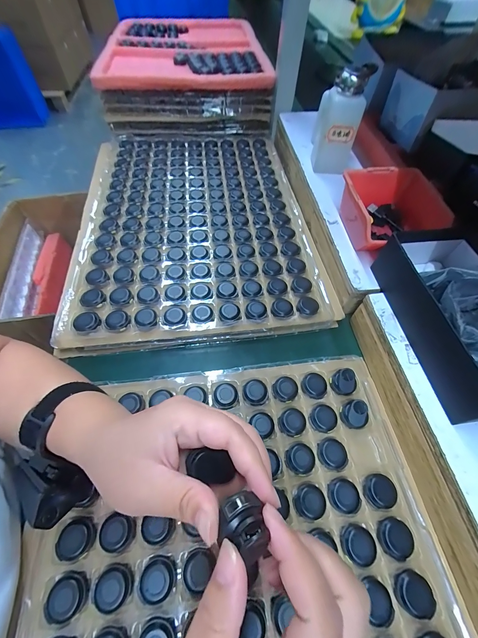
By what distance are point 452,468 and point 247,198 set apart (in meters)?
0.468

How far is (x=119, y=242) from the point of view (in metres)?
0.414

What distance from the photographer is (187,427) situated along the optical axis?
156 mm

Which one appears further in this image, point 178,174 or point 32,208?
point 32,208

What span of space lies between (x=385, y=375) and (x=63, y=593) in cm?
36.7

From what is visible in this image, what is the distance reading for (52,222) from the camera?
2.456 feet

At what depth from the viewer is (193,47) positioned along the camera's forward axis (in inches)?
25.43

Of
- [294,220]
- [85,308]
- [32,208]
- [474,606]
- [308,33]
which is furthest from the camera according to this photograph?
[308,33]

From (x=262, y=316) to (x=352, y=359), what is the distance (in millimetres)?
133

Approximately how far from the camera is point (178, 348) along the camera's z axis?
34.8 cm

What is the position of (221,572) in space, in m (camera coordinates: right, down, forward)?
(-0.008, 0.117, 0.119)

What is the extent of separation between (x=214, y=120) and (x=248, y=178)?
216mm

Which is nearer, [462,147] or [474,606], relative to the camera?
[474,606]

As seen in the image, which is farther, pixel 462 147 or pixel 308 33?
pixel 308 33

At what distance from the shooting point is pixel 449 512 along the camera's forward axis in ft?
0.761

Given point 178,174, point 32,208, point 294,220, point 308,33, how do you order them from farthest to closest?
point 308,33, point 32,208, point 178,174, point 294,220

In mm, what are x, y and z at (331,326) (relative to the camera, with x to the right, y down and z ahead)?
(133, 11, 370)

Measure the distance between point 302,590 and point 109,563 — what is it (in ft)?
0.679

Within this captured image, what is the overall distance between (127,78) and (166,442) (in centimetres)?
66.6

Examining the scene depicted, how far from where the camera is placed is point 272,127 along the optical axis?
1.922 feet

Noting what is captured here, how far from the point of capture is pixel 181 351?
350 millimetres

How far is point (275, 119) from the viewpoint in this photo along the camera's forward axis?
22.51 inches

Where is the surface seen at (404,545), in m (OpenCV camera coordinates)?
(0.152, 0.207, 0.237)
